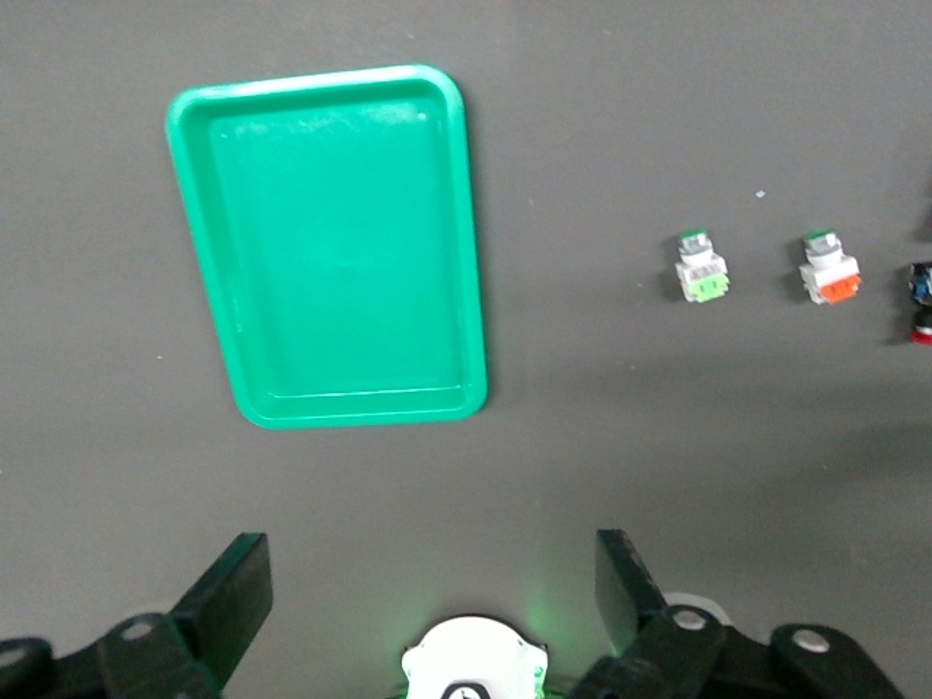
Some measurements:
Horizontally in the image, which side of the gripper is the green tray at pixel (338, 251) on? left
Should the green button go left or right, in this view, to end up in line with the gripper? left
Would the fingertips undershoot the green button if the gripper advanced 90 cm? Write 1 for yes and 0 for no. 0
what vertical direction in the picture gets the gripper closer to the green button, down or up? up
